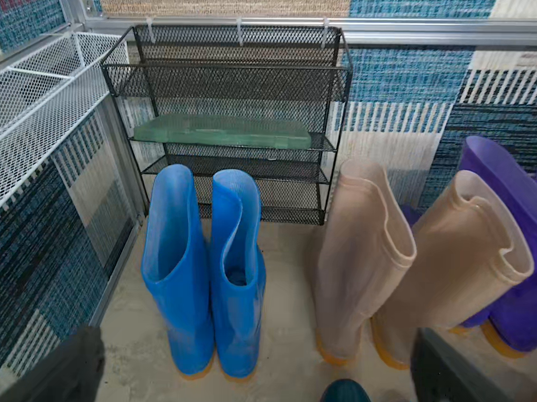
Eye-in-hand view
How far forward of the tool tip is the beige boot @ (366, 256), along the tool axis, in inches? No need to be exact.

about 8 inches

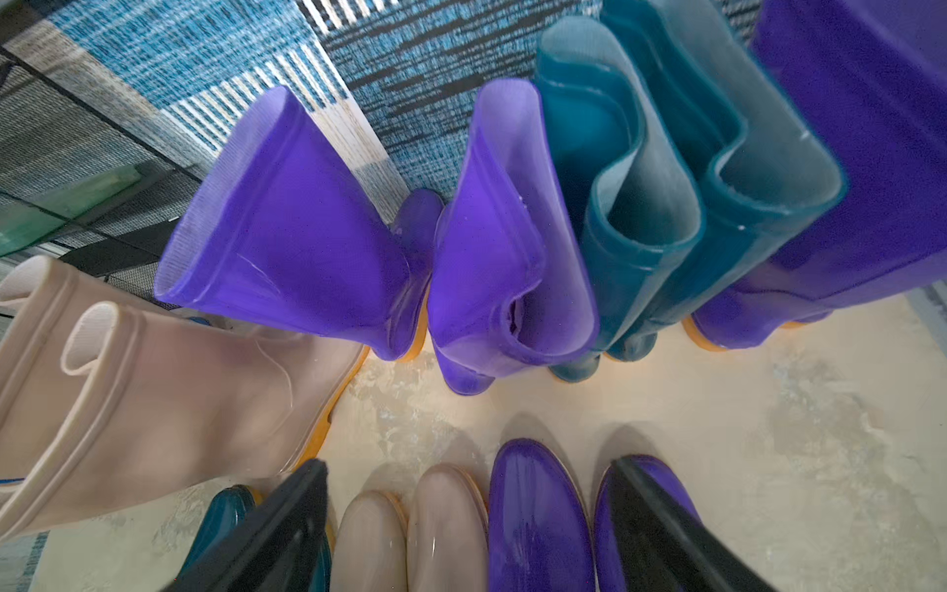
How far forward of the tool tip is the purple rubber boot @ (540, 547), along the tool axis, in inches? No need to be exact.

about 4 inches

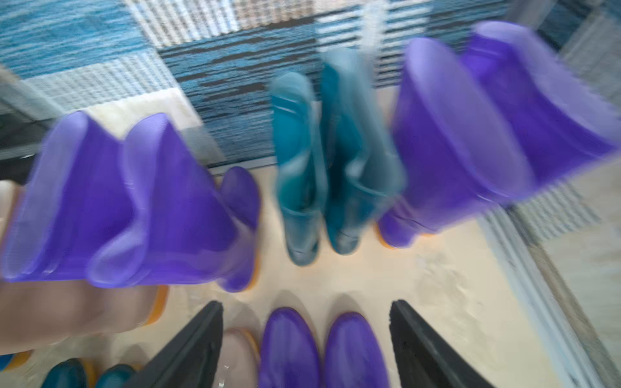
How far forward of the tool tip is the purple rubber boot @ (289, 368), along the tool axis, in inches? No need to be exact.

about 4 inches

